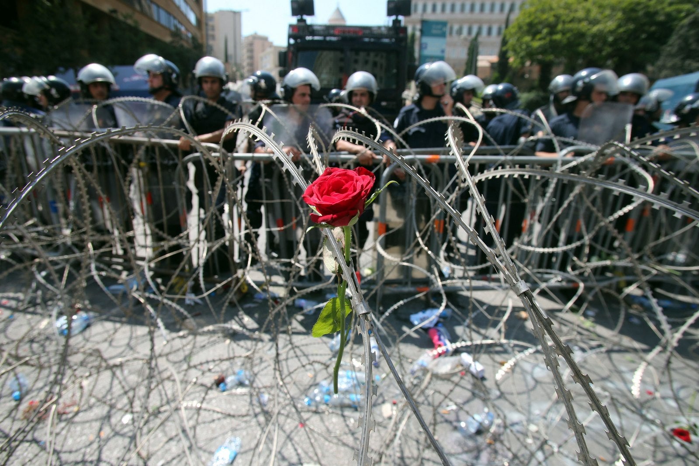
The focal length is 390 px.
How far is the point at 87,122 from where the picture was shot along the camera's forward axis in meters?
4.39

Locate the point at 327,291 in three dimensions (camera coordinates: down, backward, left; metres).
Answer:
(0.57, -3.79, 0.22)

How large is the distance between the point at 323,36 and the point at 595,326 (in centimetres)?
634

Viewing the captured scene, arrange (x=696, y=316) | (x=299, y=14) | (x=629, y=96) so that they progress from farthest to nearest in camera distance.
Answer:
(x=299, y=14)
(x=629, y=96)
(x=696, y=316)

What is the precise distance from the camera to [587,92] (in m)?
3.96

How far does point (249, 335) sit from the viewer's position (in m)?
2.74

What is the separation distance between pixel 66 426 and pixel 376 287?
193cm

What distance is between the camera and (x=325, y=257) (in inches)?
43.8

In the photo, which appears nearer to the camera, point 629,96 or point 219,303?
point 219,303

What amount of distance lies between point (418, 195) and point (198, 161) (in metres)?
2.04

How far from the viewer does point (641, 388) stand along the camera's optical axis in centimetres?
263

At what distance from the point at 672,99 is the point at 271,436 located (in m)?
16.8

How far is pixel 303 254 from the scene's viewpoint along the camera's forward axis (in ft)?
13.4

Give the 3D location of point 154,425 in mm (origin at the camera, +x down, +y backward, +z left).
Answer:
(1087, -2205, 1103)

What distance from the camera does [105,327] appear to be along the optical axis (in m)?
3.16

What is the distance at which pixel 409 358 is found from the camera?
2.78 m

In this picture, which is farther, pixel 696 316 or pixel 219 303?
pixel 219 303

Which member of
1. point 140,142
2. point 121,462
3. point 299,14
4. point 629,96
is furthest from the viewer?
point 299,14

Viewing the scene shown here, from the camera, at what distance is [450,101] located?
15.3 feet

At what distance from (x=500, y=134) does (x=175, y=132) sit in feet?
11.5

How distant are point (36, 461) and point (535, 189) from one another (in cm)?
345

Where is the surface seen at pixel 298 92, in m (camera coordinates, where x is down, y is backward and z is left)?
(-1.36, -3.78, 0.49)
